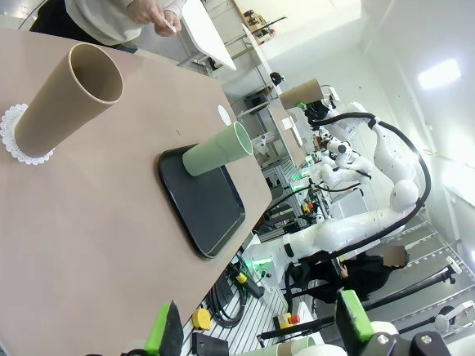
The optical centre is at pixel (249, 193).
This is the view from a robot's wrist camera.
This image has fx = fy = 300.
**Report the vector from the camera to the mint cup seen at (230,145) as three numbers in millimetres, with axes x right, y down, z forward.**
(-39, -101, 646)

